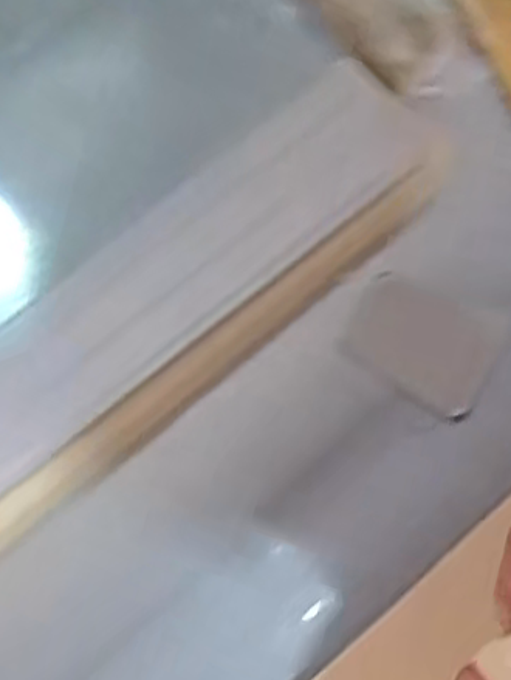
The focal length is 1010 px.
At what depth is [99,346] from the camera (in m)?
0.728

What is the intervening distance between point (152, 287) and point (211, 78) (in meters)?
0.169

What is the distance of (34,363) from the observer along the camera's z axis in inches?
29.49

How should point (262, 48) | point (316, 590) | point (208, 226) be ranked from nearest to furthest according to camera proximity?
1. point (316, 590)
2. point (208, 226)
3. point (262, 48)

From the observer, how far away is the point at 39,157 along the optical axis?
0.805m

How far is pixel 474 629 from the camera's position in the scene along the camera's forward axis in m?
0.592

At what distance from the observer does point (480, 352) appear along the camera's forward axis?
68.6 centimetres

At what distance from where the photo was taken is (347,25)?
750 millimetres

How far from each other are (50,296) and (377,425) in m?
0.266

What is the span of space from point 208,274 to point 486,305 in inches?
7.55

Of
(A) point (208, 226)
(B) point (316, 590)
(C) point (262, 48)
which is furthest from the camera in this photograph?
(C) point (262, 48)

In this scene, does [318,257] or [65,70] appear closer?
[318,257]

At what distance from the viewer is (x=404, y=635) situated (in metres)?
0.597

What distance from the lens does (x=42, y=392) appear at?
0.743 metres

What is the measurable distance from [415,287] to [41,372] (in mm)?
274

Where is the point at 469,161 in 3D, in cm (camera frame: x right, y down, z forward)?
(15.1, -12.3, 72.5)

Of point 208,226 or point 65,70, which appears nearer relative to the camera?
point 208,226

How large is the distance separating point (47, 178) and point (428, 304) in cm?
30.7

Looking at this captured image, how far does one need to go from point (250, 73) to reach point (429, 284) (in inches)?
8.12

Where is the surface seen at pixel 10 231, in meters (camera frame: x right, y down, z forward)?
(-0.179, -0.076, 0.784)

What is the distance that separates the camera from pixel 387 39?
0.741 metres

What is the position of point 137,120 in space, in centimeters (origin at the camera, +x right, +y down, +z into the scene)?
(-8.6, -15.9, 79.6)

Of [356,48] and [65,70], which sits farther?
[65,70]
